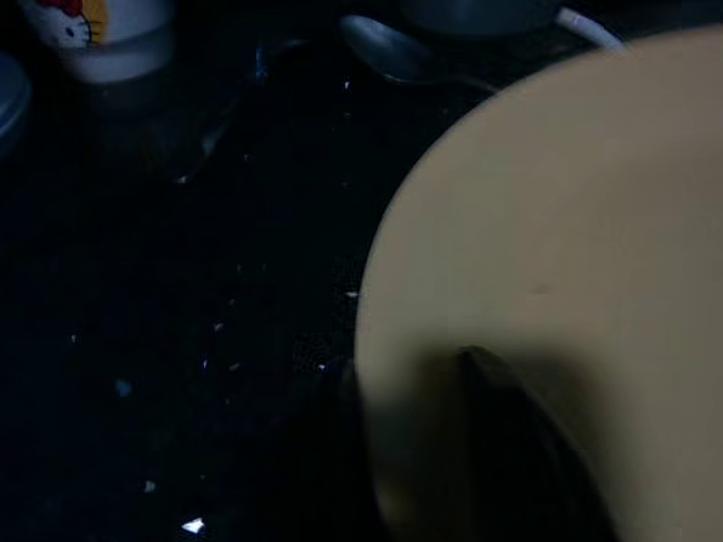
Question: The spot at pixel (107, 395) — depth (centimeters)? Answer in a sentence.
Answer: It's roughly 14.0 cm from the lens.

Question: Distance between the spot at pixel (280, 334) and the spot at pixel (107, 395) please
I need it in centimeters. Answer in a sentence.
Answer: They're about 5.0 cm apart.

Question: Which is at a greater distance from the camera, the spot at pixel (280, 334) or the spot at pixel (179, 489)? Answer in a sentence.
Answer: The spot at pixel (280, 334) is the farther one.

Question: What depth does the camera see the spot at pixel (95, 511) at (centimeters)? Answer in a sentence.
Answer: It's 12.0 cm away.

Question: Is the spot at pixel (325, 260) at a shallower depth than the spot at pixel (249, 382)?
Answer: No

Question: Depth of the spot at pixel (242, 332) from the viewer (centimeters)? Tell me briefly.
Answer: Roughly 15.2 cm from the viewpoint.

